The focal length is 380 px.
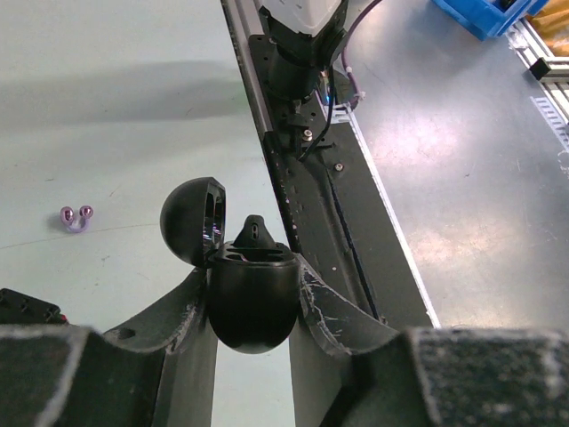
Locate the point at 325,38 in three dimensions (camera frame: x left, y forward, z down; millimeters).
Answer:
(-41, 389, -177)

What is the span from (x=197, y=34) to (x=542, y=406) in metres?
0.58

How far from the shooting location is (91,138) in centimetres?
40.8

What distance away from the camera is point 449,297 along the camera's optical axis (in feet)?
1.40

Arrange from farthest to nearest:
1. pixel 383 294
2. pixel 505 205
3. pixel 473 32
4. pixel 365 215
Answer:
pixel 473 32, pixel 505 205, pixel 365 215, pixel 383 294

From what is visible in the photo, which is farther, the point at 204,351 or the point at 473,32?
the point at 473,32

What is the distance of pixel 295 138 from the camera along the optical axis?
1.522 feet

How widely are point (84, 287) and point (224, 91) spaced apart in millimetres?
291

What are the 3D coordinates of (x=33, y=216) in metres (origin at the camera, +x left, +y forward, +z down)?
(0.243, 0.353, 0.003)

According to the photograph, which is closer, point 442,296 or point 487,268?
point 442,296

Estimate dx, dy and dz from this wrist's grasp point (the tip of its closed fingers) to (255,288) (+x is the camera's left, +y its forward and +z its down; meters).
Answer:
(-0.004, -0.058, -0.001)

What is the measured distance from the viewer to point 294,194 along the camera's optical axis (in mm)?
439

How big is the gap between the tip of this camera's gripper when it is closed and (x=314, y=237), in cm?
27.4

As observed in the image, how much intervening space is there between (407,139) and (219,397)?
0.39 meters

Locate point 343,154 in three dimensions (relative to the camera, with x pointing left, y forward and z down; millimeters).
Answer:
(-72, 480, -73)

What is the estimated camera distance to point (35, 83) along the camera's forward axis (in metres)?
0.42

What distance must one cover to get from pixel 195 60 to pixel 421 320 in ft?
1.37

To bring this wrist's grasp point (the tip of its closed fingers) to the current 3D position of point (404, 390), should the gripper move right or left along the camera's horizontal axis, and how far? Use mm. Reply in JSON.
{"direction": "right", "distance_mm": 22}

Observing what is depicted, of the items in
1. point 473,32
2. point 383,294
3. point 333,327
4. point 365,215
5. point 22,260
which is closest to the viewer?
point 333,327

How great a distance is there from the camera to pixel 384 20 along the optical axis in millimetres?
645

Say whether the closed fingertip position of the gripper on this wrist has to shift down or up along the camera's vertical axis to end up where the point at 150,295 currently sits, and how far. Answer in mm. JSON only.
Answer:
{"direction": "down", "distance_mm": 57}

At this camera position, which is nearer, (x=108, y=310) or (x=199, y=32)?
(x=108, y=310)

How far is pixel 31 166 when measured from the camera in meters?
0.38

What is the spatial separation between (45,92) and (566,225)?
67.2cm

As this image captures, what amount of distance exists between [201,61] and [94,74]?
0.14 meters

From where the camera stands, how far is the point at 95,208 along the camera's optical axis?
373mm

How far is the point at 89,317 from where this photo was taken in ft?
1.07
